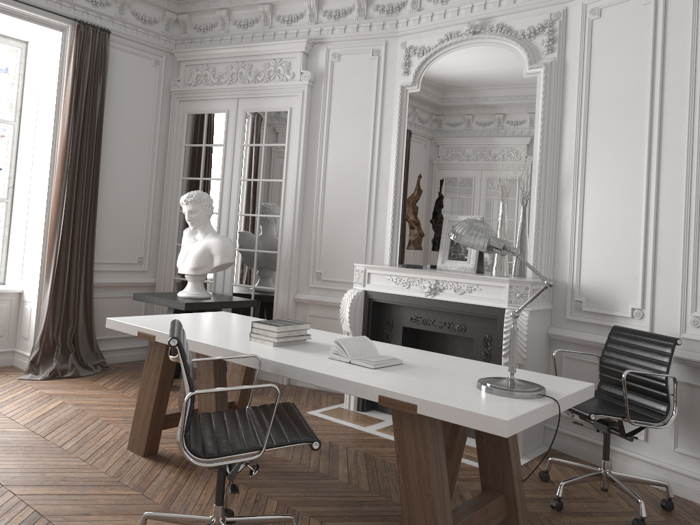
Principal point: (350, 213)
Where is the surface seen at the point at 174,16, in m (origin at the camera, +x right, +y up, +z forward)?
(-1.79, 2.00, 6.16)

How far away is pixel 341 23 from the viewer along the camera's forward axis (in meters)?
5.47

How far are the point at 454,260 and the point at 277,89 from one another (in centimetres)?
236

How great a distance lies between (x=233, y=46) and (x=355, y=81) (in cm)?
131

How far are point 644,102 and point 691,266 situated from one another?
1059 mm

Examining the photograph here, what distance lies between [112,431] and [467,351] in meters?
2.53

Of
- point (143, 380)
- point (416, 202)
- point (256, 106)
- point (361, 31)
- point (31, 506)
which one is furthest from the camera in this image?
point (256, 106)

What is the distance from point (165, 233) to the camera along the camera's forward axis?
19.9 ft

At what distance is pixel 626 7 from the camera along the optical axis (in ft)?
13.0

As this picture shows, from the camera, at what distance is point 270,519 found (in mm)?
2508

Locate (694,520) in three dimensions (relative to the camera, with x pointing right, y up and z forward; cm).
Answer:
(177, -158, 311)

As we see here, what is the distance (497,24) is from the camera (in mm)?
4645

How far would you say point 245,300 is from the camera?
5225 mm

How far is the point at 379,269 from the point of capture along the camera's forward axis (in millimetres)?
4677

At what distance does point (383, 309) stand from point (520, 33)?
2.33 m

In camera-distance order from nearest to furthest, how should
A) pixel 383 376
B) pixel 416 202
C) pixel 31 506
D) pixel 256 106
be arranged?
pixel 383 376, pixel 31 506, pixel 416 202, pixel 256 106

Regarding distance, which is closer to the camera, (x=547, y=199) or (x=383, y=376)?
(x=383, y=376)

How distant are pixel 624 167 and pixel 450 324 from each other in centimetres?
160

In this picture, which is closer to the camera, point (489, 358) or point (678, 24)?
point (678, 24)

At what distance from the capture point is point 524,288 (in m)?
3.95

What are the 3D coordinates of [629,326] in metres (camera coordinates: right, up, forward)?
(1.74, -0.70, 3.75)

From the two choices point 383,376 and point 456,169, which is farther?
point 456,169

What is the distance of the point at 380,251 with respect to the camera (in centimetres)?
521
